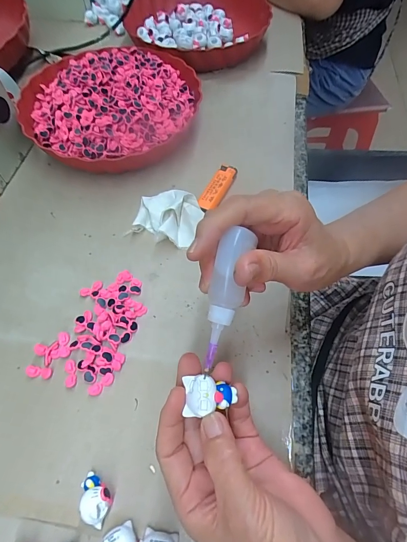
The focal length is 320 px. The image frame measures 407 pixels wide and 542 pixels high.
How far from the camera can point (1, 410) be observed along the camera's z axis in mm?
284

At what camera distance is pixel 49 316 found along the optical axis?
324 millimetres

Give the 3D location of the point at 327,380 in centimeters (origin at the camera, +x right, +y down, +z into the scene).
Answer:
(11.7, 10.3, 30.2)

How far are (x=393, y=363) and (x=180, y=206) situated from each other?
24.9 cm

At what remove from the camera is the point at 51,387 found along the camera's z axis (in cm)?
28.9

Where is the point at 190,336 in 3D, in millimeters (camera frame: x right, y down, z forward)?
(-13, 63, 310)

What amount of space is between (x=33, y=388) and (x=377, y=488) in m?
0.284

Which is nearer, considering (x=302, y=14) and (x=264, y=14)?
(x=264, y=14)

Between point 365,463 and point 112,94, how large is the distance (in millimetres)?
467

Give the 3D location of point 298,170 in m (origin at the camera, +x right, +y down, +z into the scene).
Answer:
(0.126, -0.133, 0.427)

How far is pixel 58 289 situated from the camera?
13.43 inches

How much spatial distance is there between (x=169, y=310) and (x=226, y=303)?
0.454 ft

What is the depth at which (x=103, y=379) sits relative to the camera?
0.951 ft

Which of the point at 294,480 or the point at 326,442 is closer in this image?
the point at 294,480

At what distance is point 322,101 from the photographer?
2.847 feet

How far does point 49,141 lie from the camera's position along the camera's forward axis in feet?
1.354

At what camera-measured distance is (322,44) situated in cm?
79.2

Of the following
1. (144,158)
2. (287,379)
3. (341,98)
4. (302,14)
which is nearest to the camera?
(287,379)

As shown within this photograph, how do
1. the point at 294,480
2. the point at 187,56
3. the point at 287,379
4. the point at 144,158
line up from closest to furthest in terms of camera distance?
1. the point at 294,480
2. the point at 287,379
3. the point at 144,158
4. the point at 187,56

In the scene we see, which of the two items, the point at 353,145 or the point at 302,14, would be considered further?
the point at 353,145

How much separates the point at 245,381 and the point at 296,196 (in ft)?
0.553

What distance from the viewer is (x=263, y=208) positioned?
0.196 m

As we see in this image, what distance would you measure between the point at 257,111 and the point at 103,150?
248mm
